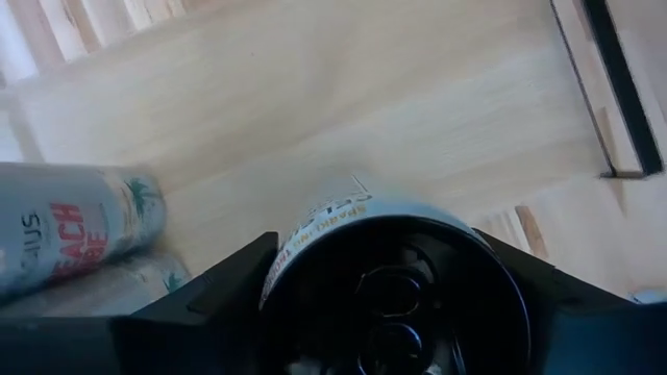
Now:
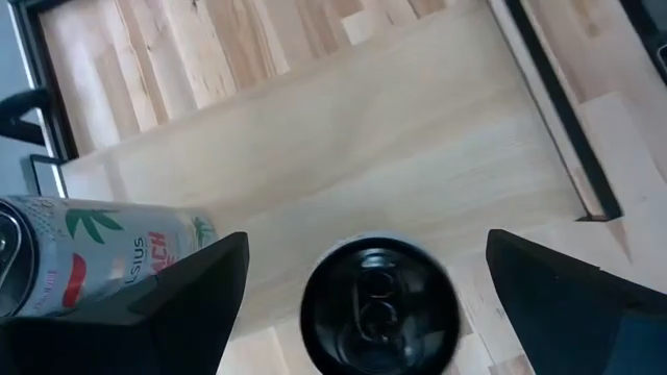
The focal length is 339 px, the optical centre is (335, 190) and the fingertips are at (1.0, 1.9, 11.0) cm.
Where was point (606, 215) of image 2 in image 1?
[643, 170]
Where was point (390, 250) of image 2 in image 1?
[413, 235]
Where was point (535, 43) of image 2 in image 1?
out of view
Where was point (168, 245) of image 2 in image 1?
[86, 219]
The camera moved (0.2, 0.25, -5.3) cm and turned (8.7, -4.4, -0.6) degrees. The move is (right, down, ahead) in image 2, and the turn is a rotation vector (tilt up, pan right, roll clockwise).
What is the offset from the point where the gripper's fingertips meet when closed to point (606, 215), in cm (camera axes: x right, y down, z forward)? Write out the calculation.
In image 1: (643, 170)
Lens distortion: small
Without the rotation = (643, 170) rotated by (-8.7, 4.4, 0.6) degrees = (695, 226)
Parallax in x = 695 − 606 = 89 px
Pixels from centre = 695 − 335 = 360 px
Depth = (focal length × move right − pixels from centre × move ahead) / parallax = (339 × 0.2 − 360 × (-5.3)) / 89 = (67.8 − (-1908)) / 89 = 1975.8 / 89 = 22.2 cm
Right of the camera ≈ 18.0 cm
Down from the camera ≈ 1.7 cm
Offset = (right, down, depth) − fingertips = (18.0, 1.7, 22.2) − (1.0, 1.9, 11.0) = (17.0, -0.2, 11.2) cm
If I closed now, would that point be between the fingertips? no
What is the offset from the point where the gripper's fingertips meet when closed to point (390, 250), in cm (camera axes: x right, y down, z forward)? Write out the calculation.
In image 1: (413, 235)
Lens distortion: small
Without the rotation = (413, 235) rotated by (-8.7, 4.4, 0.6) degrees = (443, 292)
Parallax in x = 443 − 390 = 53 px
Pixels from centre = 443 − 335 = 108 px
Depth = (focal length × move right − pixels from centre × move ahead) / parallax = (339 × 0.2 − 108 × (-5.3)) / 53 = (67.8 − (-572.4)) / 53 = 640.2 / 53 = 12.1 cm
Right of the camera = (x − centre x) × depth / focal length = (390 − 335) × 12.1 / 339 = 2.0 cm
Down from the camera = (y − centre y) × depth / focal length = (250 − 190) × 12.1 / 339 = 2.1 cm
Offset = (right, down, depth) − fingertips = (2.0, 2.1, 12.1) − (1.0, 1.9, 11.0) = (1.0, 0.2, 1.1) cm
If I closed now, would that point be between the fingertips? maybe
